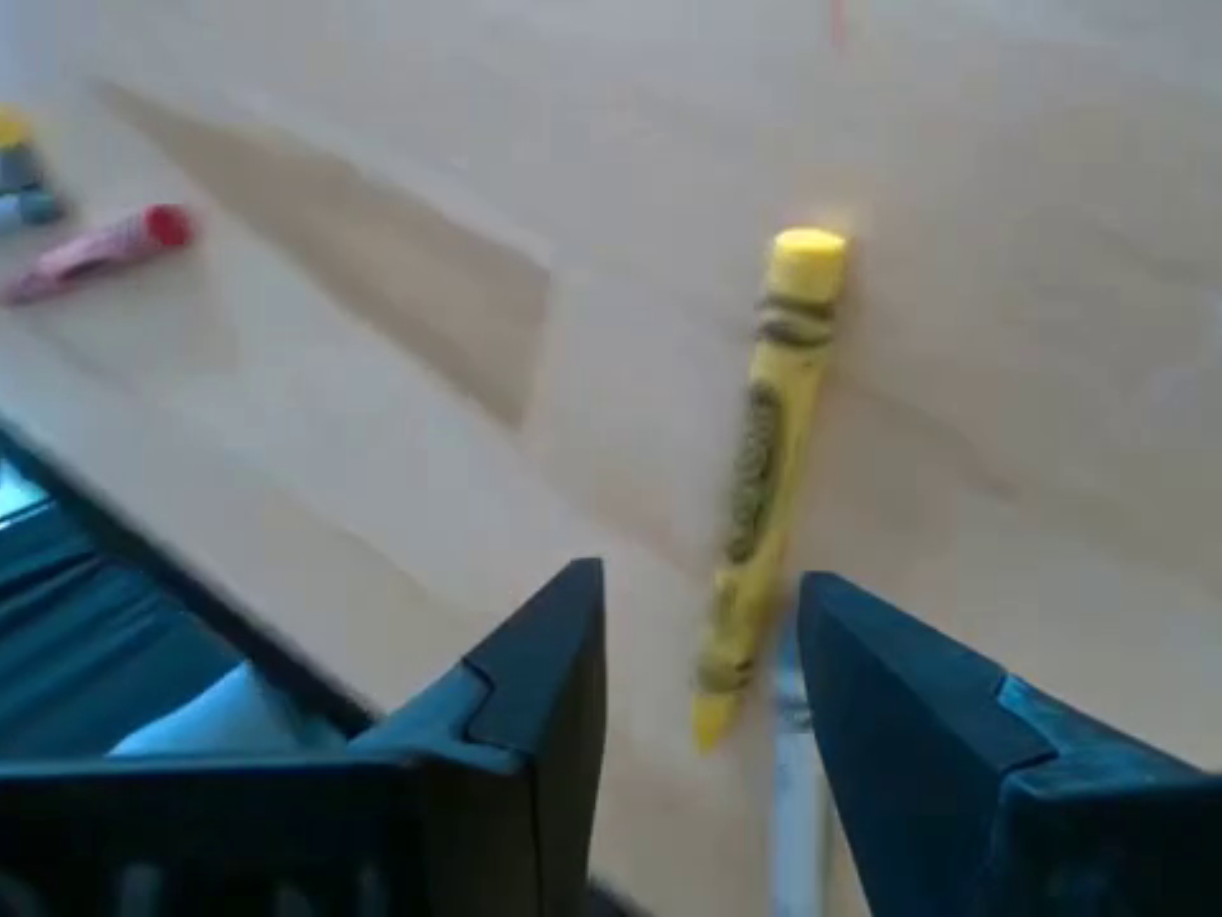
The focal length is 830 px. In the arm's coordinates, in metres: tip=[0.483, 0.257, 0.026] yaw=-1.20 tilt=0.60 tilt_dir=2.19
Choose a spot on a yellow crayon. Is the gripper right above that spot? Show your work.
Yellow crayon: at (757, 477)
Where the gripper would land: (782, 540)
Offset right in the picture ~ -0.004 m
Offset up in the picture ~ 0.009 m
Picture right, in the arm's axes = (cos(yaw), sin(yaw)) = (cos(-1.20), sin(-1.20)) = (0.362, -0.932)
Picture up, in the arm's axes = (-sin(yaw), cos(yaw)) = (0.932, 0.362)
Move = offset right * picture right + offset up * picture up = -0.004 * (0.362, -0.932) + 0.009 * (0.932, 0.362) = (0.007, 0.007) m
Goal = tip + move = (0.483, 0.257) + (0.007, 0.007) = (0.490, 0.264) m
Distance to move = sqrt(0.007**2 + 0.007**2) = 0.010 m
Lined up (within 0.02 m)? 0.010 < 0.02, so yes
